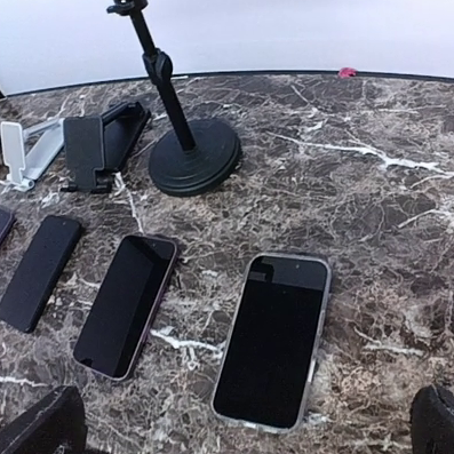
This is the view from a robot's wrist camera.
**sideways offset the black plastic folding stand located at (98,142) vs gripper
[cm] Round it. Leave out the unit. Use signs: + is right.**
-18

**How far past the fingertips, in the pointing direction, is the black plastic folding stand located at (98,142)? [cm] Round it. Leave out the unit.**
37

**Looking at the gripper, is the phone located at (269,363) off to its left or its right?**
right

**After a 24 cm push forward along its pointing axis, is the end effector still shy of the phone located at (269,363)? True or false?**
false

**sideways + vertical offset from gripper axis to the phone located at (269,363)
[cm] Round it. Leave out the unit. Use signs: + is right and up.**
2, -15

